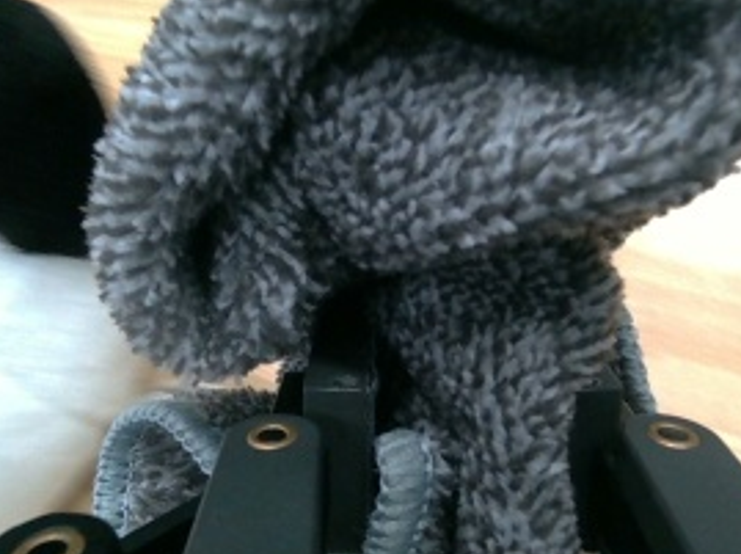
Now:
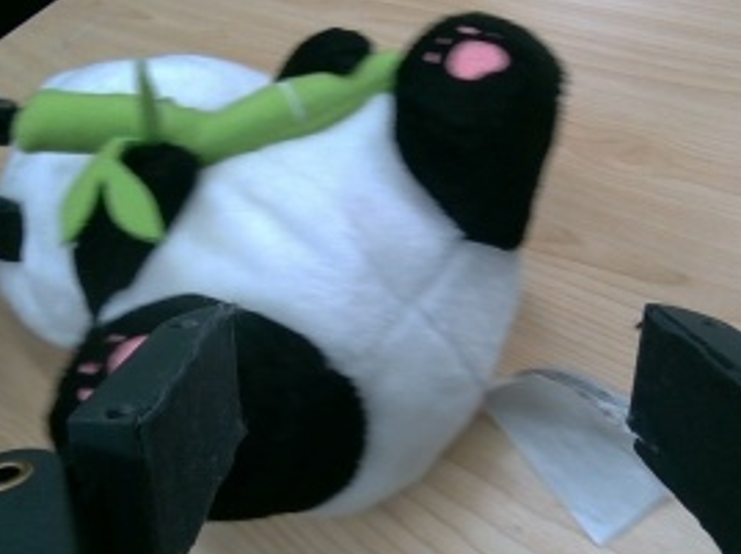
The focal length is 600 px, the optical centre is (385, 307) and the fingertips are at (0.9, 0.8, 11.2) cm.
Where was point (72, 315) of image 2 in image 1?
out of view
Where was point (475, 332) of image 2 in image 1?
[49, 357]
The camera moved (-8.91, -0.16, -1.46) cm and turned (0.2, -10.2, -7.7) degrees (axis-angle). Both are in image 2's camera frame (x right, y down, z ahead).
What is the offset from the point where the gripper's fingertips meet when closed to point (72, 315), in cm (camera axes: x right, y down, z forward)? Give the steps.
Same point in image 1: out of view, so can't triangulate
Depth by eye ≈ 21.6 cm
Right of the camera = (x - centre x) * depth / focal length = (72 - 385) * 21.6 / 600 = -11.3 cm
Down from the camera = (y - centre y) * depth / focal length = (315 - 307) * 21.6 / 600 = 0.3 cm
From the fingertips = (right, down, depth) - fingertips = (-11.3, 0.3, 21.6) - (0.9, 0.8, 11.2) = (-12.2, -0.5, 10.4) cm
Is that point where the fingertips would close? no
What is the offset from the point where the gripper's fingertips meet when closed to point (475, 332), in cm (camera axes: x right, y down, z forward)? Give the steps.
Same point in image 1: (49, 357)
Lens distortion: small
Without the rotation = (49, 357) rotated by (-0.2, 10.2, 7.7) degrees = (174, 320)
Shift in x = 174 - 475 = -301 px
Pixels from centre = 174 - 385 = -211 px
Depth = (focal length * move right - pixels from centre * move ahead) / shift = (600 * (-8.91) - (-211) * (-1.46)) / (-301) = (-5346 - 308.06) / (-301) = -5654.06 / (-301) = 18.8 cm
Right of the camera = (x - centre x) * depth / focal length = (475 - 385) * 18.8 / 600 = 2.8 cm
Down from the camera = (y - centre y) * depth / focal length = (332 - 307) * 18.8 / 600 = 0.8 cm
From the fingertips = (right, down, depth) - fingertips = (2.8, 0.8, 18.8) - (0.9, 0.8, 11.2) = (1.9, 0.0, 7.6) cm
Is that point where the fingertips would close? no
